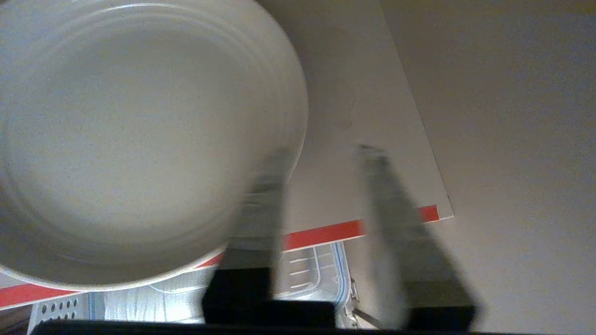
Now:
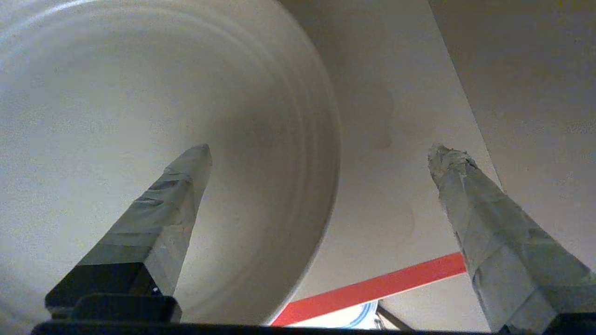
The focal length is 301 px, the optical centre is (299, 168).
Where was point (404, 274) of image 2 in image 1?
[356, 228]
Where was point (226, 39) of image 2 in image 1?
[230, 43]
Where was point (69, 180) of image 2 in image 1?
[98, 138]
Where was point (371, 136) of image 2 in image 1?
[338, 122]
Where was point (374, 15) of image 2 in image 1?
[347, 34]
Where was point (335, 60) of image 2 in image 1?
[314, 65]
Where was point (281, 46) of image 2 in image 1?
[271, 50]
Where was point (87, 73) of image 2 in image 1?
[121, 61]
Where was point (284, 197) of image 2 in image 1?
[265, 162]
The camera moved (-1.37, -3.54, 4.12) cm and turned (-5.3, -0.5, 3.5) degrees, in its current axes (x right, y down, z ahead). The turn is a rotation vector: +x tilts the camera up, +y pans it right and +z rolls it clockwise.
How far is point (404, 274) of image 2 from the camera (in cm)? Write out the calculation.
Match in image 1: (356, 228)
Lens distortion: small
With the camera's turn undone = (356, 228) rotated by (5.3, 0.5, -3.5) degrees = (361, 196)
Shift in y = 196 - 274 = -78 px
Pixels from centre = 196 - 168 = 28 px
Depth = (focal length * move down - pixels from centre * move ahead) / shift = (301 * (-3.54) - 28 * 4.12) / (-78) = (-1065.54 - 115.36) / (-78) = -1180.9 / (-78) = 15.1 cm
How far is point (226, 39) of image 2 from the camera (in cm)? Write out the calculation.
Match in image 1: (230, 43)
Lens distortion: small
With the camera's turn undone = (230, 43) rotated by (5.3, 0.5, -3.5) degrees = (221, 14)
Shift in y = 14 - 39 = -25 px
Pixels from centre = 14 - 168 = -154 px
Depth = (focal length * move down - pixels from centre * move ahead) / shift = (301 * (-3.54) - (-154) * 4.12) / (-25) = (-1065.54 - (-634.48)) / (-25) = -431.06 / (-25) = 17.2 cm
